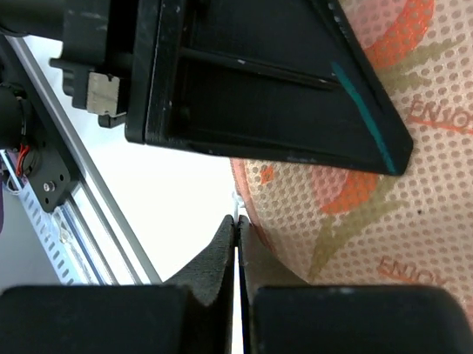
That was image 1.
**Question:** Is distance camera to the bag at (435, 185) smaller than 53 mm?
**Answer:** No

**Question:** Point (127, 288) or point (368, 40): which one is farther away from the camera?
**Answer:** Point (368, 40)

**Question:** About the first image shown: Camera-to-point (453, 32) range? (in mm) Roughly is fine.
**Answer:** 112 mm

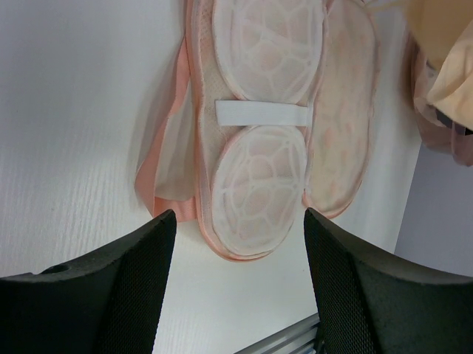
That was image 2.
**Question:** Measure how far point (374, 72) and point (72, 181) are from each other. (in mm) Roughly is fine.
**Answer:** 464 mm

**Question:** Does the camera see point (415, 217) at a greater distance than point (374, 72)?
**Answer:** Yes

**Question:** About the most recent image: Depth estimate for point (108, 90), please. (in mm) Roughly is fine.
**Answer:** 207 mm

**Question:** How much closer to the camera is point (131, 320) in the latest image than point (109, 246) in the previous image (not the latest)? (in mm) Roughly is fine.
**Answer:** 215 mm

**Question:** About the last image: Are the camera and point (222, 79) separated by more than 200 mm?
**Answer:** Yes

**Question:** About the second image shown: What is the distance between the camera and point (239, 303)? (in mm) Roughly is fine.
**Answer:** 358 mm

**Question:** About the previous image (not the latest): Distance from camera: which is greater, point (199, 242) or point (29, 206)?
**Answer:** Point (29, 206)

